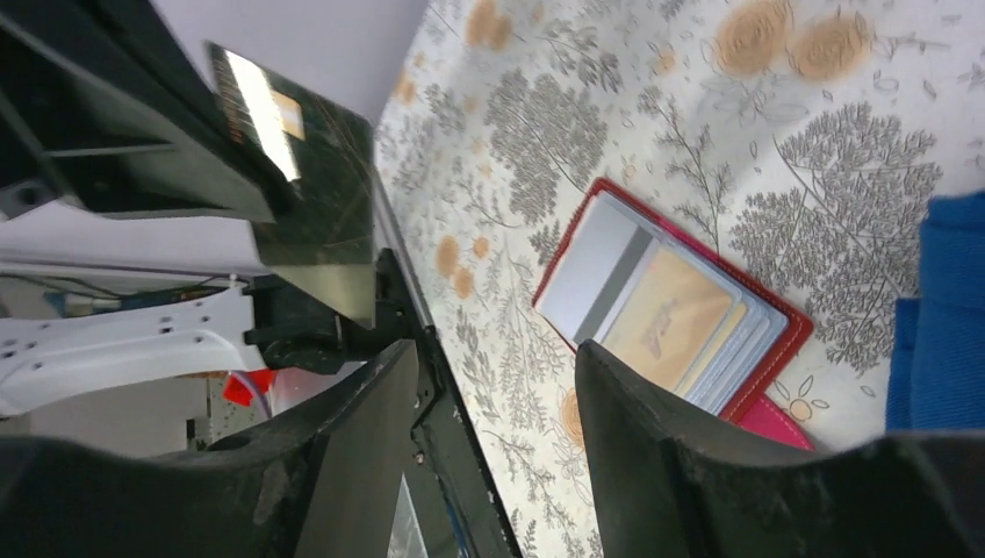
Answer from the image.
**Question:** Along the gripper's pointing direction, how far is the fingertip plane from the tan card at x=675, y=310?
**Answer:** 0.076 meters

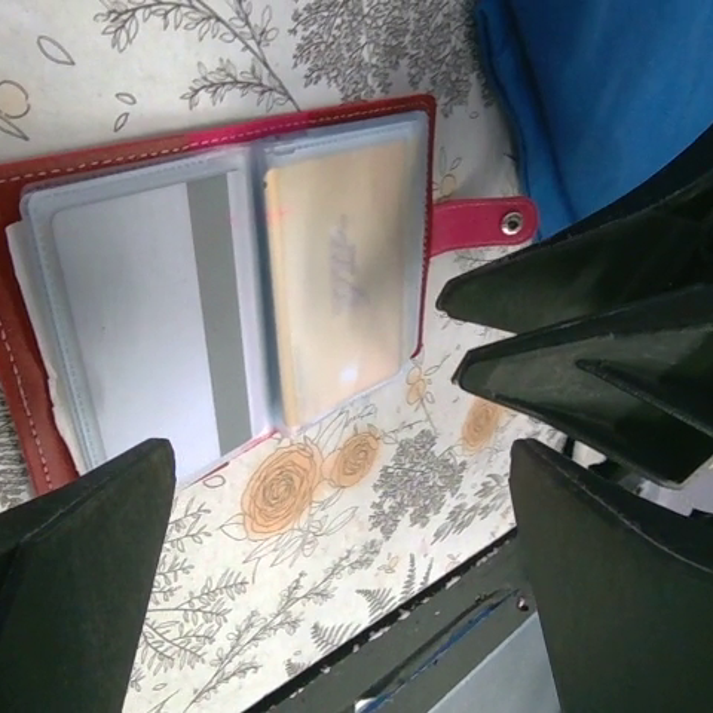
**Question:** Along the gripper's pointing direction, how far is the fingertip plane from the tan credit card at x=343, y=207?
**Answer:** 0.079 meters

